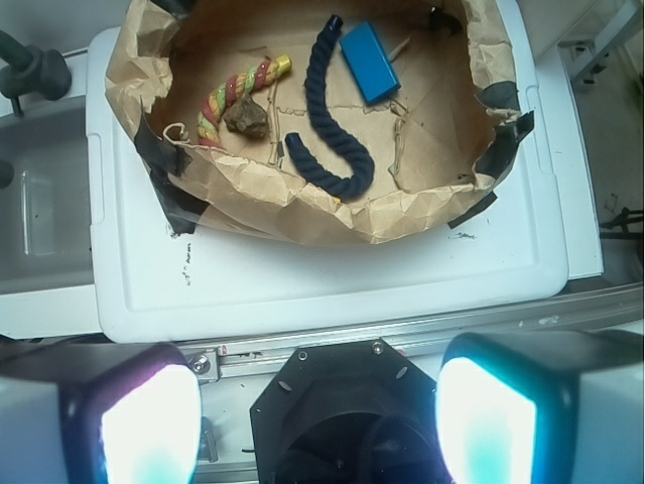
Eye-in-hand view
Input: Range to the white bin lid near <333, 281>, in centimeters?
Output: 29.0 centimeters from the camera.
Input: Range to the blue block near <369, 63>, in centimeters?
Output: 28.2 centimeters from the camera.
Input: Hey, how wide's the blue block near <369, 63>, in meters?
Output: 0.033 meters wide.
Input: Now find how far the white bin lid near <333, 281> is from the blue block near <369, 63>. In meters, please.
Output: roughly 0.192 meters
